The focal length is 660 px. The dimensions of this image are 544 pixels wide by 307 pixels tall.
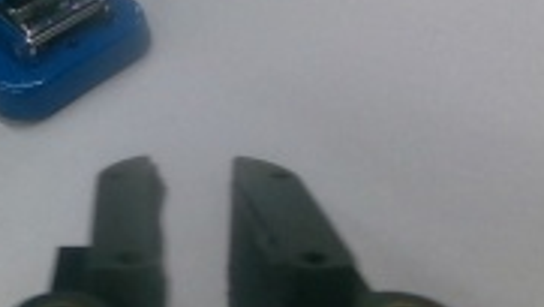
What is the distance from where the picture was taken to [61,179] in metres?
0.15

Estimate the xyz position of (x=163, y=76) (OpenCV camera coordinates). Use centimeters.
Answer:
(-2.9, -2.1, 17.5)

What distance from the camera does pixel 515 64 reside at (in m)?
0.19

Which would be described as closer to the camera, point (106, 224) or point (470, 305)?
point (106, 224)

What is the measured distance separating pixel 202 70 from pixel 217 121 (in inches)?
0.73

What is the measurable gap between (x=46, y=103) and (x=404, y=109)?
0.297ft

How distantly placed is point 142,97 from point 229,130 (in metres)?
0.03

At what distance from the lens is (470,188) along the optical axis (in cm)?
16.3

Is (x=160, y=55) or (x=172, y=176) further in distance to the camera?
(x=160, y=55)

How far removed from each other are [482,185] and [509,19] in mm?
62

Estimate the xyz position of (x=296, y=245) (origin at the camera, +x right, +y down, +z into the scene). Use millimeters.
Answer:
(2, 11, 79)

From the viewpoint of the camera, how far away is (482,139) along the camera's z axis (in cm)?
17.2

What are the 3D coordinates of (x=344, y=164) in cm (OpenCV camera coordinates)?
(1.6, 0.3, 16.3)

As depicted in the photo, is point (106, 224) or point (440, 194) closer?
point (106, 224)

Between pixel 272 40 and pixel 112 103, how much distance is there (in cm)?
4.9

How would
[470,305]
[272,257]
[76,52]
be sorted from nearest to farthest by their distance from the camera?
[272,257]
[470,305]
[76,52]

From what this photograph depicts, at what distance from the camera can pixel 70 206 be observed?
0.480 ft

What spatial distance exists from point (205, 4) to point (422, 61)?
0.06 m

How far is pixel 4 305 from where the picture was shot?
5.09 inches

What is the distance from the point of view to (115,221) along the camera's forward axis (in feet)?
0.27

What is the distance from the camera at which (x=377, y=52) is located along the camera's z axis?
18.8 centimetres

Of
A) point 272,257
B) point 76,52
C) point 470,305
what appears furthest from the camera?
point 76,52

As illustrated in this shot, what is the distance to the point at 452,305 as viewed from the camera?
143mm
